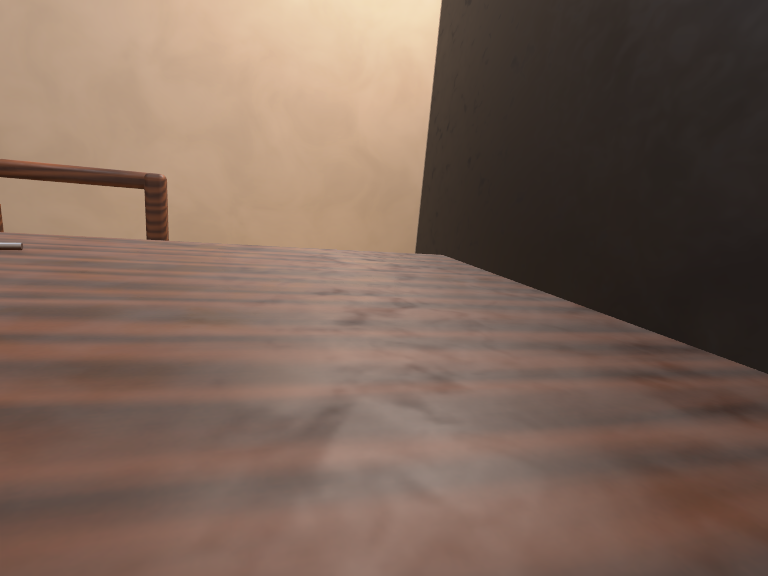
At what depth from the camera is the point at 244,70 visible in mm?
2105

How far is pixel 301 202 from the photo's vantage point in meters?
2.343

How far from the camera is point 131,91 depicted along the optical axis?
6.527 feet

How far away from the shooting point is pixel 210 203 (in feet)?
7.247

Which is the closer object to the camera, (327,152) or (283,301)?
(283,301)

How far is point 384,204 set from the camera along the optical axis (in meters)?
2.486

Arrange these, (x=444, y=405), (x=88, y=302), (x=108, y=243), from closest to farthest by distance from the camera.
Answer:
(x=444, y=405), (x=88, y=302), (x=108, y=243)

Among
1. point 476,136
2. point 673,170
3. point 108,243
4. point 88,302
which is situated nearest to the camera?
point 88,302

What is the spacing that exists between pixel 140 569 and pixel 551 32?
0.733 m

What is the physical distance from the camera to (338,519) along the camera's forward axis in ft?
0.297

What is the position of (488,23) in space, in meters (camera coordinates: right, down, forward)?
(0.202, -0.511, 0.754)

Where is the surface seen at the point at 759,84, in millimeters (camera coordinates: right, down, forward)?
(320, -174, 333)

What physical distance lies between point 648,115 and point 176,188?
2263 mm

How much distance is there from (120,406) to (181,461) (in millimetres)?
40

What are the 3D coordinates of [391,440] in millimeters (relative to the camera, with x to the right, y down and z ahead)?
(2, 48, 123)

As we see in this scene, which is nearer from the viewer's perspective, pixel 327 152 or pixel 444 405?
pixel 444 405

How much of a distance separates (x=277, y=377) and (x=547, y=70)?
0.636 m

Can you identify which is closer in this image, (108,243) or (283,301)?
(283,301)

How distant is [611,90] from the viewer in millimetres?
478

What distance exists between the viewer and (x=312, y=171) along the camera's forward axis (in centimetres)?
232.0

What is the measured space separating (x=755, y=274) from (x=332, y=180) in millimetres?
2220

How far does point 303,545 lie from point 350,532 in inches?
0.42

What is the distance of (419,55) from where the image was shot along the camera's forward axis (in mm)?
2334
